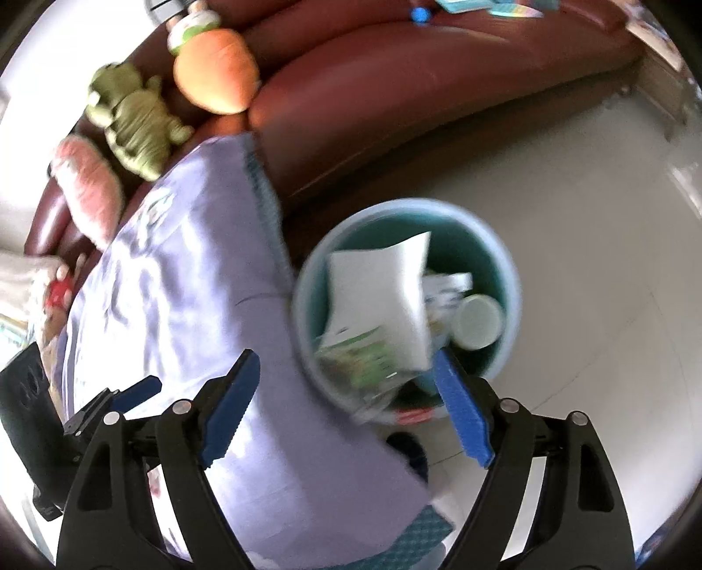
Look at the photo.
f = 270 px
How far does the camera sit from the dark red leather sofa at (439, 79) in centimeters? Around 40.7 cm.
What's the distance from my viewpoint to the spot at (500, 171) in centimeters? 71.4 cm from the camera.
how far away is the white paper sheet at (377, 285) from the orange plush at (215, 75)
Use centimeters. ~78.8 cm
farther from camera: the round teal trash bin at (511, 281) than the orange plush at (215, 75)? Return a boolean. False
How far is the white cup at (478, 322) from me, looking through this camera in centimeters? Roughly 24.4 cm.
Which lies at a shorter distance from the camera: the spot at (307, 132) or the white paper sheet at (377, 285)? The white paper sheet at (377, 285) is in front.
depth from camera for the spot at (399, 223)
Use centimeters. 31.1 cm.
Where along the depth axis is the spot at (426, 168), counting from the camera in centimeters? The depth is 60.0 cm.
